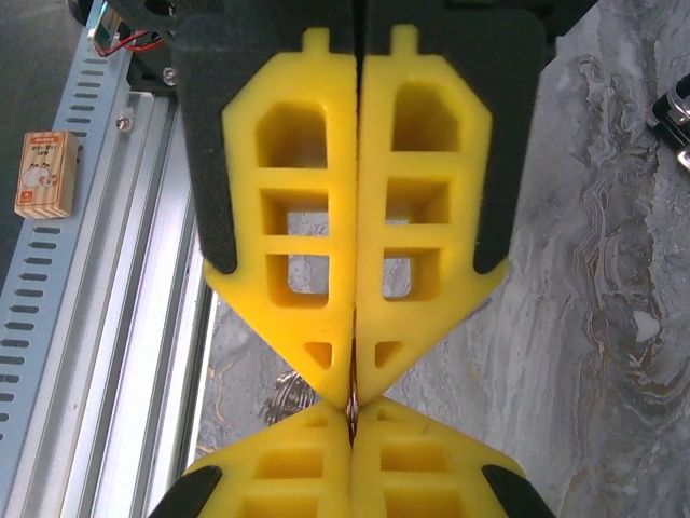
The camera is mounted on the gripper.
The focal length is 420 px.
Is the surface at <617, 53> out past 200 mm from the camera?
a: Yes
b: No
a: Yes
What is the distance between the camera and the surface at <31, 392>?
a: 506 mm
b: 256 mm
b: 256 mm
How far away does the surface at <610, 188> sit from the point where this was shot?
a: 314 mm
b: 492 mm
a: 314 mm
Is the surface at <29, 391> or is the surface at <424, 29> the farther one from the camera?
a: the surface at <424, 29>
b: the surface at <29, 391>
b: the surface at <29, 391>
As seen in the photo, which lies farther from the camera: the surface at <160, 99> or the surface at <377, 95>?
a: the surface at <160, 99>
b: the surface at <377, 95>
a: the surface at <160, 99>
